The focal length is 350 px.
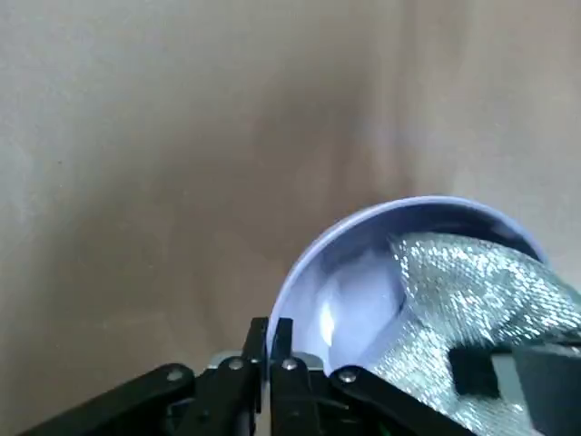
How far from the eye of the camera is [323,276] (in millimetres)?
162

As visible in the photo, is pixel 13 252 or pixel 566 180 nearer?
pixel 13 252

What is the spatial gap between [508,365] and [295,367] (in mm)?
99

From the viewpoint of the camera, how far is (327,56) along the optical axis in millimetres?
184

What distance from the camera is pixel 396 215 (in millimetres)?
151

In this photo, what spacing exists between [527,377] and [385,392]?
74mm

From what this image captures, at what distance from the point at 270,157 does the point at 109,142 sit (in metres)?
0.08

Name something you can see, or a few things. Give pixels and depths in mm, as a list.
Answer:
- purple bowl [353, 272]: 168 mm
- silver sponge cloth [471, 292]: 153 mm

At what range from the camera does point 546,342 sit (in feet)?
0.46

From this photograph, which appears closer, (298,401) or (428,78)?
(298,401)

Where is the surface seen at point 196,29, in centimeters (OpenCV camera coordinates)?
(-4.6, -9.4, 17.0)

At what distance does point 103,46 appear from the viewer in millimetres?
161

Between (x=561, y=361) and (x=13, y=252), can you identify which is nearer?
(x=561, y=361)

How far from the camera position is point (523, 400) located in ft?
0.47

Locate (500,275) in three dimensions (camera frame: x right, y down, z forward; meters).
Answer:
(0.088, 0.022, 0.147)

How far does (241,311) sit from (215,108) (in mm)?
110

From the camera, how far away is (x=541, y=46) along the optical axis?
0.21 metres

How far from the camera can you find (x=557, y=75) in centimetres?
21.4
